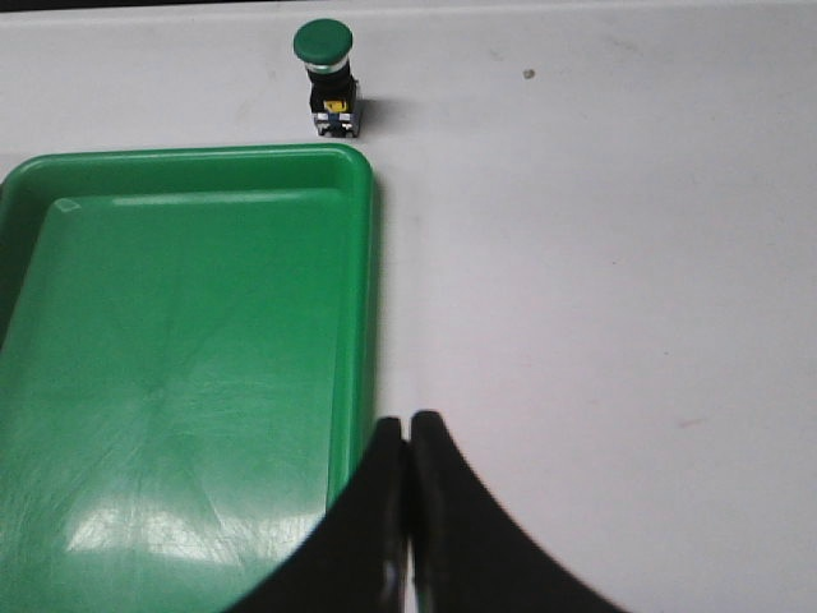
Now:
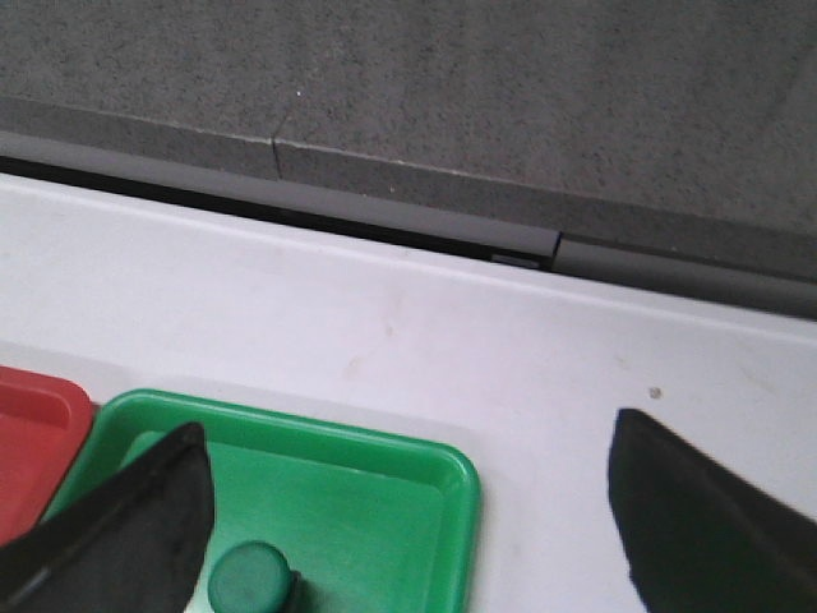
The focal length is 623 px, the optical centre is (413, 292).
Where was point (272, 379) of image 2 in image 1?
[167, 137]
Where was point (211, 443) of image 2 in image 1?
[118, 196]
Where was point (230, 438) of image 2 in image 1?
[133, 186]
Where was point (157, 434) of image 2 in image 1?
[69, 200]
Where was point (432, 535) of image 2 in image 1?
[338, 226]
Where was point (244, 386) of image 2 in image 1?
[142, 147]
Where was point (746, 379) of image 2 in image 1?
[611, 45]
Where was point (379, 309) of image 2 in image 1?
[260, 59]
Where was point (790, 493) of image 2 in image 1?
[655, 126]
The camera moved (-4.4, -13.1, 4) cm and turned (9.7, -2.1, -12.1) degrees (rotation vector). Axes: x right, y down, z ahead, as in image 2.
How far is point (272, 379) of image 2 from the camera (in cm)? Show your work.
In image 1: (167, 137)
Lens distortion: small
With the camera's turn undone = (167, 137) rotated by (-9.7, 2.1, 12.1) degrees = (226, 203)
Parallax in y = 203 - 379 = -176 px
Pixels from centre = 203 - 292 = -89 px
Depth = (focal length * move down - pixels from centre * move ahead) / parallax = (623 * (-13.1) - (-89) * 4) / (-176) = (-8161.3 - (-356)) / (-176) = -7805.3 / (-176) = 44.3 cm
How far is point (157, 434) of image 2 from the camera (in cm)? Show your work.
In image 1: (69, 200)
Lens distortion: small
With the camera's turn undone = (69, 200) rotated by (-9.7, 2.1, 12.1) degrees = (119, 241)
Parallax in y = 241 - 434 = -193 px
Pixels from centre = 241 - 292 = -51 px
Depth = (focal length * move down - pixels from centre * move ahead) / parallax = (623 * (-13.1) - (-51) * 4) / (-193) = (-8161.3 - (-204)) / (-193) = -7957.3 / (-193) = 41.2 cm
